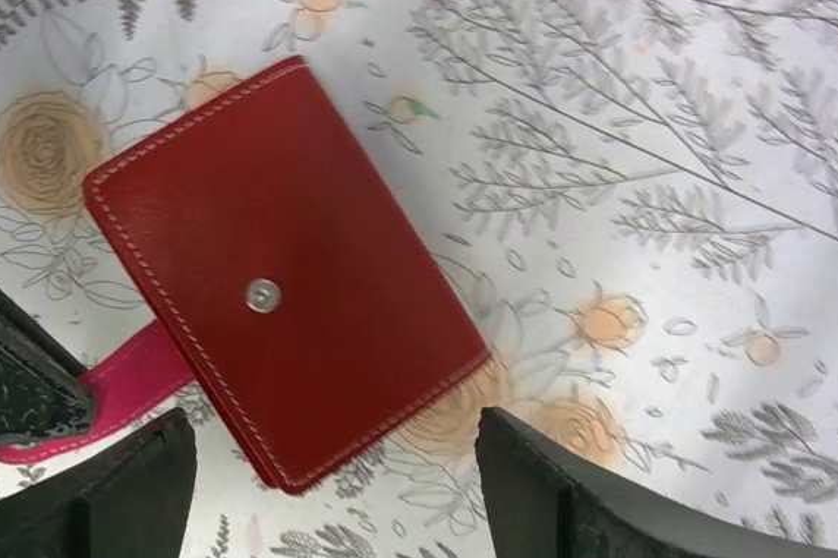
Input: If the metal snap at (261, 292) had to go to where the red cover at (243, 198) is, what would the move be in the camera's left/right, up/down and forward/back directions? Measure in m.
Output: left 0.005 metres, then up 0.025 metres, then back 0.000 metres
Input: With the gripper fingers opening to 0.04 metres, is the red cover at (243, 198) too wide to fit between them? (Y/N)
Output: Y
